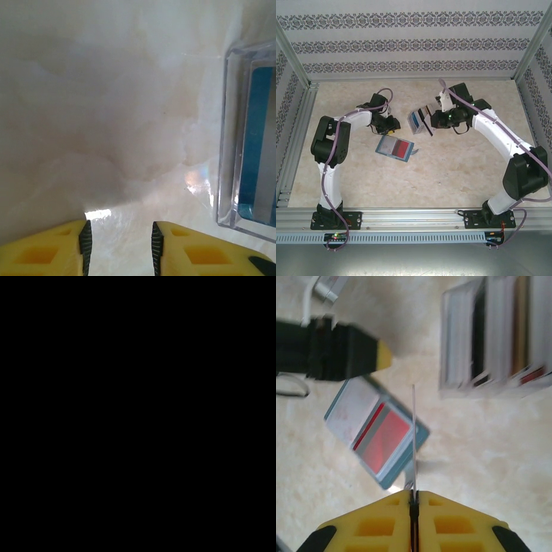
Operator: What's the sideways correction so the jaws line up with the blue striped card at 267,149?
Robot: 0.076 m to the right
Operator: How far is the blue striped card at 267,149 from me, looking through this camera?
Robot: 0.121 m
Operator: In the wrist camera's image, what's the vertical gap between the blue striped card at 267,149 and the gripper's pointing direction?
Robot: 0.017 m up
